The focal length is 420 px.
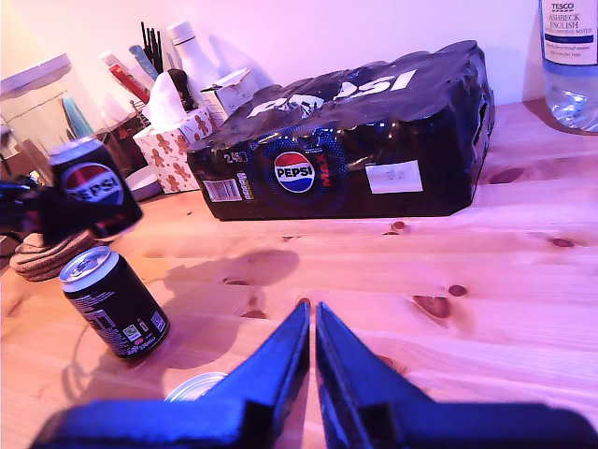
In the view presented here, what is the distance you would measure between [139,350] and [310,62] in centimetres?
54.6

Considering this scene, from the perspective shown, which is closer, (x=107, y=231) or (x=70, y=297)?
(x=70, y=297)

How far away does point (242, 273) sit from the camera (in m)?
0.526

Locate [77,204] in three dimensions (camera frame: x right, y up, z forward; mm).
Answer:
(-247, 24, 459)

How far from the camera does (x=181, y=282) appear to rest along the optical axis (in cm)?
55.7

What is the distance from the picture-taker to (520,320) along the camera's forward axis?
0.339 m

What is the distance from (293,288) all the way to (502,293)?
0.210 meters

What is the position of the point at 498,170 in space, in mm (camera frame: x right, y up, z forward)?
(237, 69, 521)

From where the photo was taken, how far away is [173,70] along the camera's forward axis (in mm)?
787

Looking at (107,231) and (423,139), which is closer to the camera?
(423,139)

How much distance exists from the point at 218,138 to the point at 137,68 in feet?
1.023

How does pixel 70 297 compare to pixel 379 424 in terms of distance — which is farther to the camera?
pixel 70 297

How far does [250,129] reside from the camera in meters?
0.596

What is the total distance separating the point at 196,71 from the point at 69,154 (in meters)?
0.408

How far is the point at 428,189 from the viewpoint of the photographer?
46.9 cm

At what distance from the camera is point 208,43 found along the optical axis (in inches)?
32.03

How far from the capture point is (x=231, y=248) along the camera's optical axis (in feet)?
1.929
